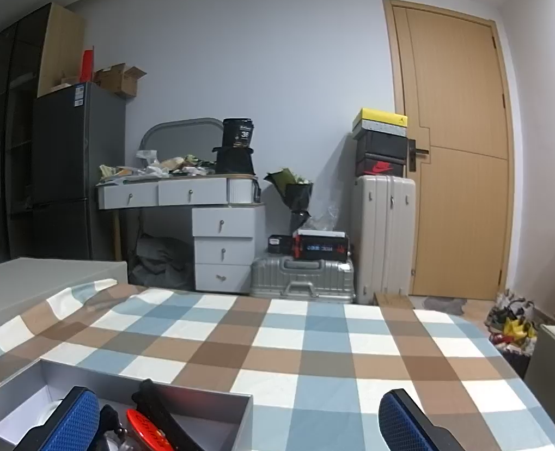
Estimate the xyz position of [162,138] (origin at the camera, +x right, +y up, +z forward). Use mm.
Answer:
(-765, 620, 2163)

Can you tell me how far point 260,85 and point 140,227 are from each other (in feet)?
4.195

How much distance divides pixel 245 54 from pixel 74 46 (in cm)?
144.9

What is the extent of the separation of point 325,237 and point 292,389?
1202 mm

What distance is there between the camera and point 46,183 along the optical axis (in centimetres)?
182.6

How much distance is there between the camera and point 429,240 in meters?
2.099

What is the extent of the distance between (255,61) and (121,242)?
1526mm

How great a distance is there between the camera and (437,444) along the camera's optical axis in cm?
6.5

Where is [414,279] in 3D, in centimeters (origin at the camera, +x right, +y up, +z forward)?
(93.2, -33.1, 213.1)

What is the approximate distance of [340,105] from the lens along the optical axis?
2.093 m

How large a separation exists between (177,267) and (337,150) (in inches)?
49.18

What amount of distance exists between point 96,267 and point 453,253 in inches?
84.65

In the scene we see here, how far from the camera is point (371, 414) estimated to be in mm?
261

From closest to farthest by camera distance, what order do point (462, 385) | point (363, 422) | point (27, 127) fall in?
point (363, 422), point (462, 385), point (27, 127)

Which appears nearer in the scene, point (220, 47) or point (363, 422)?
point (363, 422)

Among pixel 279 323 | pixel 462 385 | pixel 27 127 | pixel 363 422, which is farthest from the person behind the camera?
pixel 27 127

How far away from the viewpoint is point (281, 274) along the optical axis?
150.1 cm

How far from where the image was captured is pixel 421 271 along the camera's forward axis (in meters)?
2.121

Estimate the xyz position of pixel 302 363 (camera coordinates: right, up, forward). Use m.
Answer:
(0.031, -0.156, 0.362)

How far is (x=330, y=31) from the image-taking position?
205.1cm

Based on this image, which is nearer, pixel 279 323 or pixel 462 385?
pixel 462 385

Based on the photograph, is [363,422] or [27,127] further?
[27,127]

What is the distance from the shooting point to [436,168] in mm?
2054
